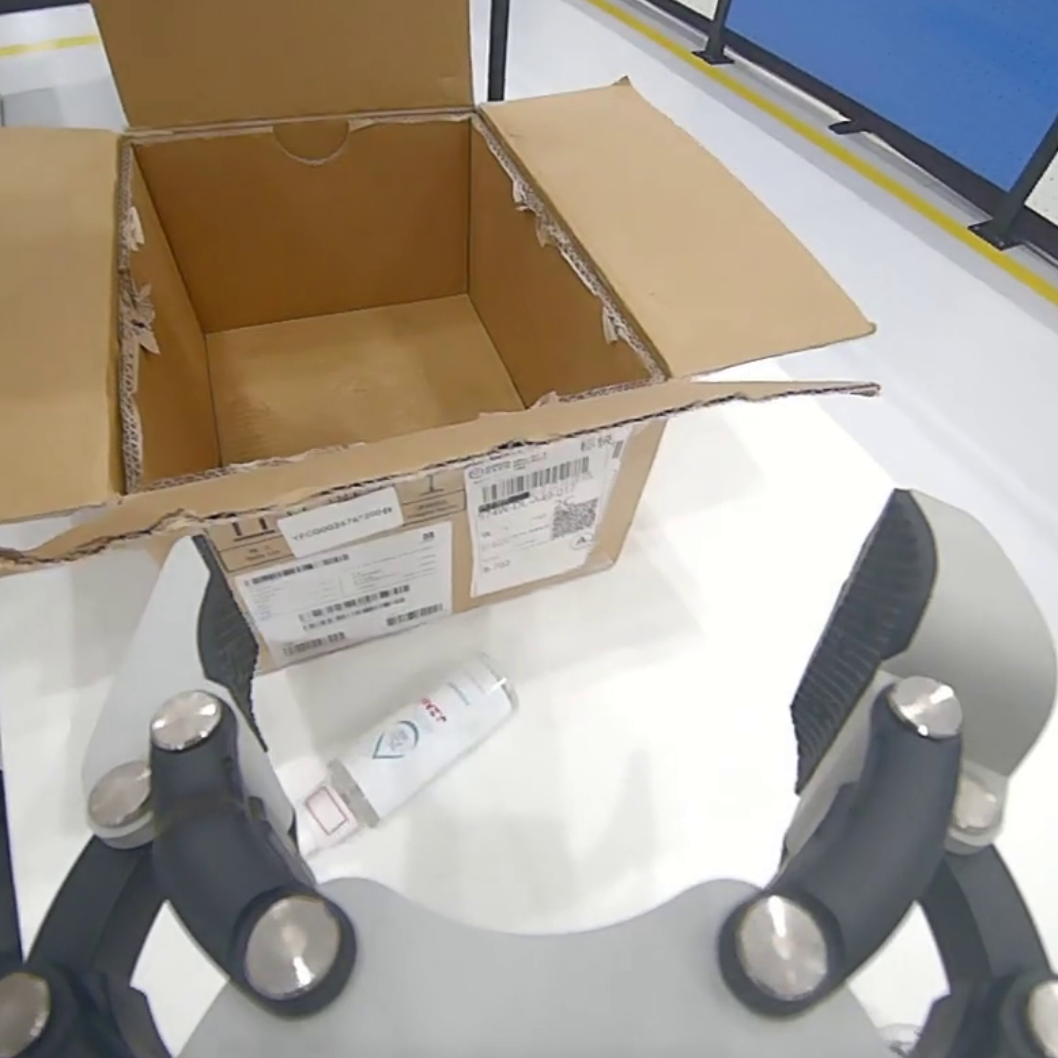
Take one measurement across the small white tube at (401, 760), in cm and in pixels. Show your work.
Actual size ~ 3.9 cm
Edges: (376, 727), (423, 789)
Size in pixels = sqrt((423 - 376)**2 + (789 - 727)**2) = 78 px
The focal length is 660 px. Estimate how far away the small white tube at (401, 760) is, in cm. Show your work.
Distance from the camera = focal length * actual size / size in pixels = 660 * 3.9 / 78 = 33.0 cm
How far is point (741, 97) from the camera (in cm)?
251.6
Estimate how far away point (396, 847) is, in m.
0.311
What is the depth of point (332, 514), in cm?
27.1
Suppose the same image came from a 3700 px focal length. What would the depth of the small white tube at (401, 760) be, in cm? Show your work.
Distance from the camera = focal length * actual size / size in pixels = 3700 * 3.9 / 78 = 185.0 cm
